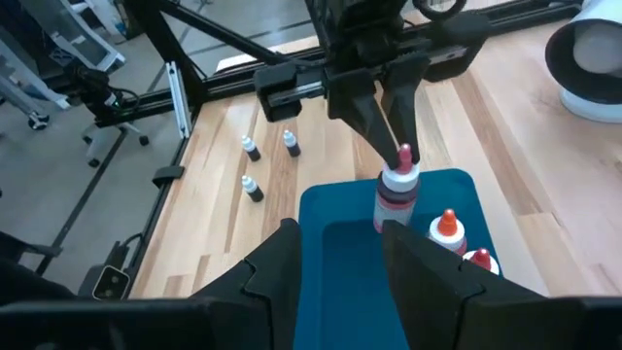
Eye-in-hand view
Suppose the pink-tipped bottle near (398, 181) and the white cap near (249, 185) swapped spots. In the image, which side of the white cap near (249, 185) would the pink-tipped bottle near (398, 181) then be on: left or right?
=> left
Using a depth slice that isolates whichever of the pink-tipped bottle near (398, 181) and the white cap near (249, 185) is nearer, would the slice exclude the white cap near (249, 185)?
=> yes
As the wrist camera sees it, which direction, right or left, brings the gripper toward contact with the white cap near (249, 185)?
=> left
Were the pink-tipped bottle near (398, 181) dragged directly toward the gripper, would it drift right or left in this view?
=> left
